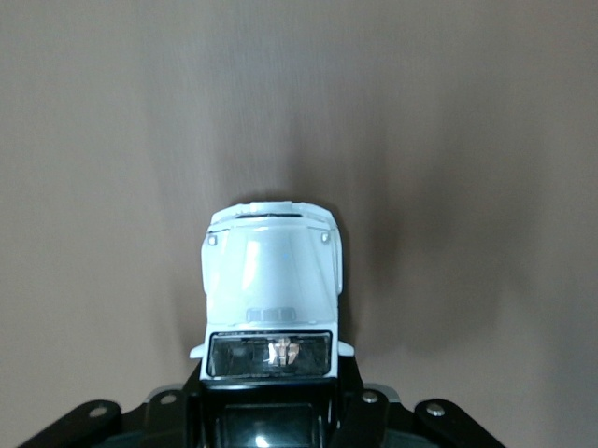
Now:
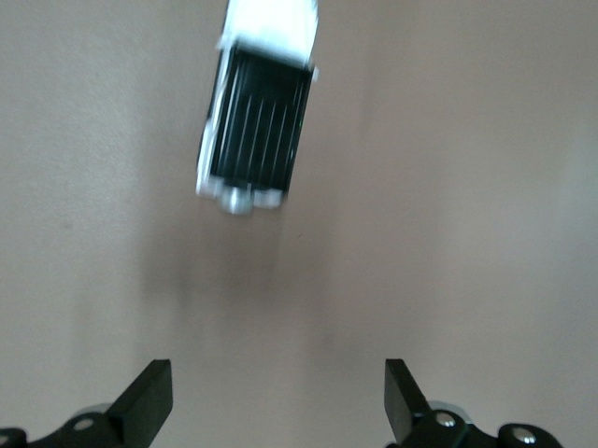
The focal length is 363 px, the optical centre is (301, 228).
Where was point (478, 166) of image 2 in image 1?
out of view
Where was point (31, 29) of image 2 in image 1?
[125, 305]
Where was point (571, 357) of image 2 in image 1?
out of view
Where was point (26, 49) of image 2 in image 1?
[124, 326]
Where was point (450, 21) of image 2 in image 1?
out of view
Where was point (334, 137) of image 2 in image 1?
[531, 343]
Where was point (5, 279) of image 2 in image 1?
out of view
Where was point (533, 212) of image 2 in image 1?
out of view
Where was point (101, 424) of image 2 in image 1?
on the gripper
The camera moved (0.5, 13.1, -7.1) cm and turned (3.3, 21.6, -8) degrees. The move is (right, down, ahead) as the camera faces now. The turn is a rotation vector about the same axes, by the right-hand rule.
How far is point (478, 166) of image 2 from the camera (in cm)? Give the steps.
In image 1: out of view, so can't triangulate
Depth ≈ 28.9 cm
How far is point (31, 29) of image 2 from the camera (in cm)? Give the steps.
In image 1: (125, 305)
Lens distortion: small
Corrected for the turn = (125, 305) rotated by (-3.3, -21.6, 8) degrees = (-116, 311)
Parallax in y = 311 - 29 = 282 px
Pixels from centre = 311 - 228 = 83 px
Depth = (focal length × move down - pixels from centre × move ahead) / parallax = (363 × 13.1 - 83 × (-7.1)) / 282 = (4755.3 - (-589.3)) / 282 = 5344.6 / 282 = 19.0 cm
